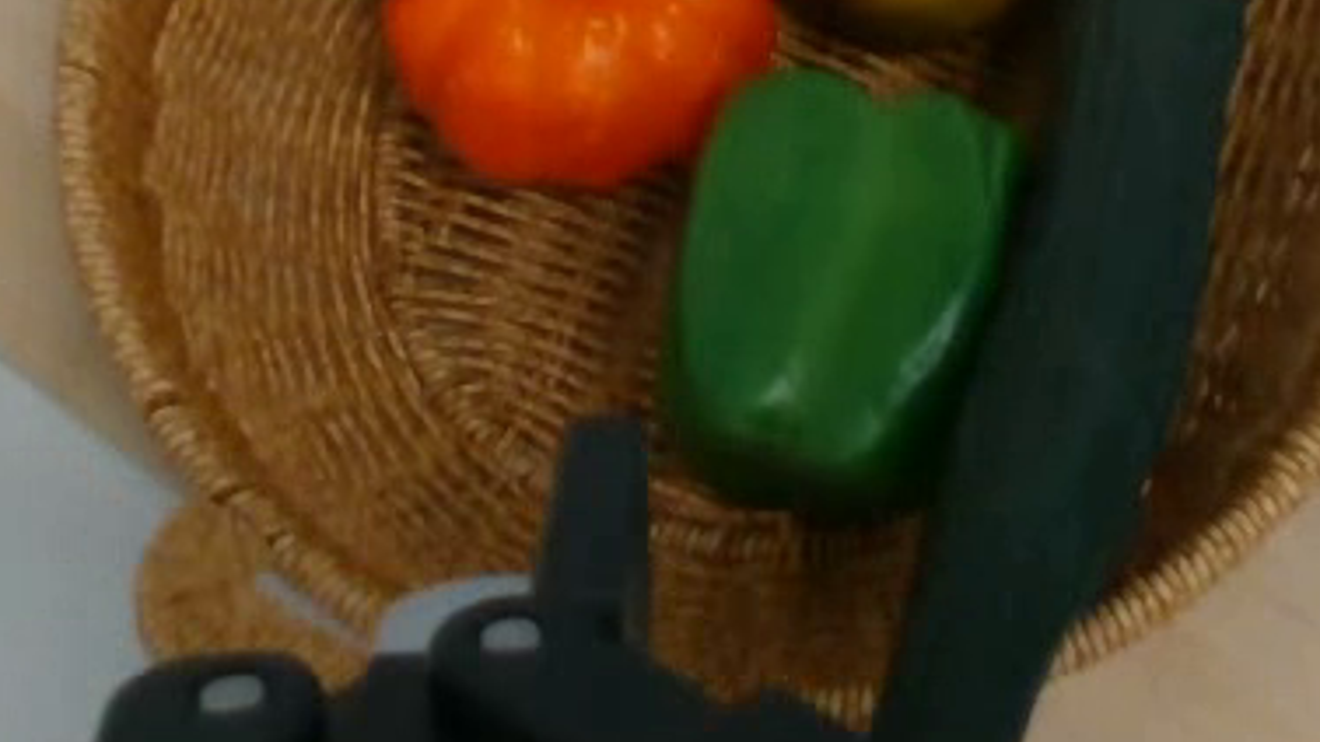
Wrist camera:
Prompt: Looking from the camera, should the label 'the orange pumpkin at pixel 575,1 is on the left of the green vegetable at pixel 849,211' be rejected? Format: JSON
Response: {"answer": "no"}

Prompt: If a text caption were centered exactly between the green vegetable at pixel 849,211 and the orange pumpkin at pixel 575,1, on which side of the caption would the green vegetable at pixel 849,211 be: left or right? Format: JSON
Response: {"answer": "right"}

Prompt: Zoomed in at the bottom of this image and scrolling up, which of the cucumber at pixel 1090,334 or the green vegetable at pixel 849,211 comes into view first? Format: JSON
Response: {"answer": "the cucumber"}

